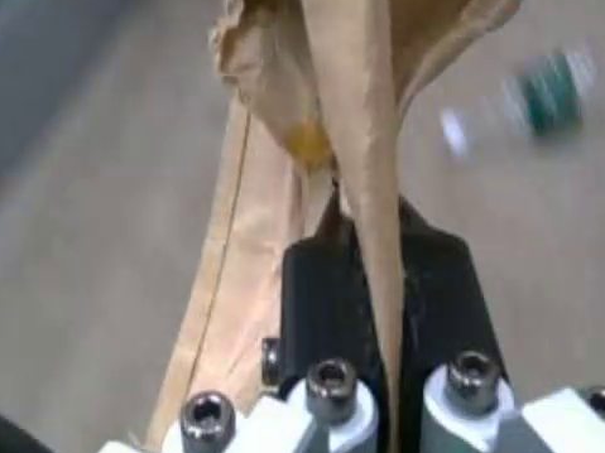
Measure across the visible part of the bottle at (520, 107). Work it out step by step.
Physical span: about 19.4 cm
Edge pixels: (445, 140), (594, 76)
Apparent span = sqrt((594 - 445)^2 + (140 - 76)^2) = 162 px
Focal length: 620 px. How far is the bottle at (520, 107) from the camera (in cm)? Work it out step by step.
Distance from the camera = focal length * physical span / apparent span = 620 * 19.4 / 162 = 74.2 cm
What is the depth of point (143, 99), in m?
1.050
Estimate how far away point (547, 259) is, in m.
0.618
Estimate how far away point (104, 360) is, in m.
0.713
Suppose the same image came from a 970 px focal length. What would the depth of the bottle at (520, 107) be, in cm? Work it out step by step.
Distance from the camera = focal length * physical span / apparent span = 970 * 19.4 / 162 = 116.2 cm
